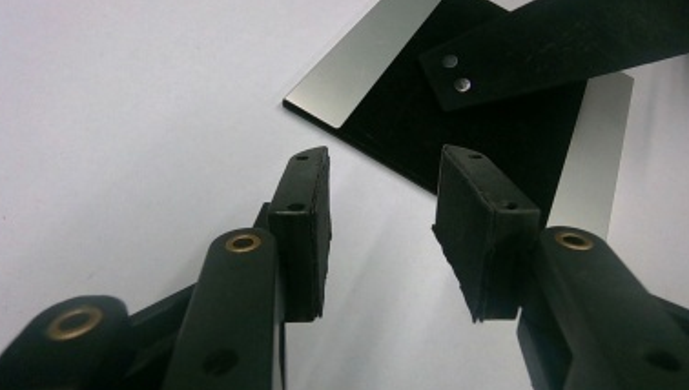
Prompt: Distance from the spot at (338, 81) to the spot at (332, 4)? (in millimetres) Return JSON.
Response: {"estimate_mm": 64}

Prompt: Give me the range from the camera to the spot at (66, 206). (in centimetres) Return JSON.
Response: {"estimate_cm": 14.1}

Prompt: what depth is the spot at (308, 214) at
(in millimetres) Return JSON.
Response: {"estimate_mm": 80}

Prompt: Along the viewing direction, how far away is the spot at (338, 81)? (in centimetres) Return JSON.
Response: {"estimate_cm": 19.5}

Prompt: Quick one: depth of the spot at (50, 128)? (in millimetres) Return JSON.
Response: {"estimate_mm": 155}

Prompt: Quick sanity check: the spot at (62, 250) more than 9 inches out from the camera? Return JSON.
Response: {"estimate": false}

